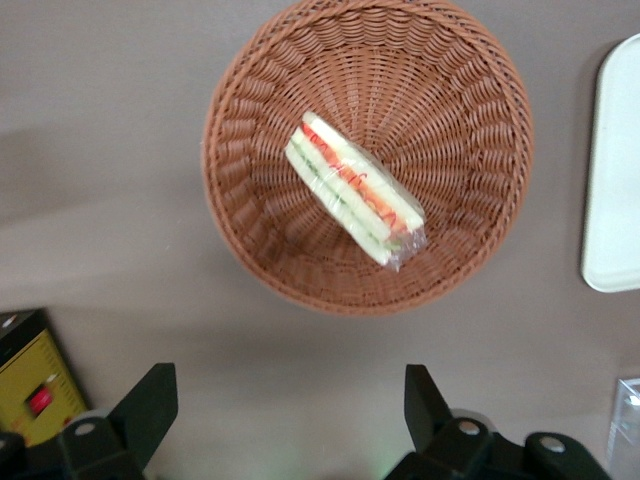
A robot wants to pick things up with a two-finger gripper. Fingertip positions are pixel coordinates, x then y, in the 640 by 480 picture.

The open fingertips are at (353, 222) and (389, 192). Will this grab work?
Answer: No

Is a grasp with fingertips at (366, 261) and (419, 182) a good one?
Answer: Yes

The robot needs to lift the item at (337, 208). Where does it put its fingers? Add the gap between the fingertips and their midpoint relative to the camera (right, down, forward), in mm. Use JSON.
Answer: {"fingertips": [[337, 242], [406, 171]], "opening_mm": 80, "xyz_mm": [39, -30, 314]}

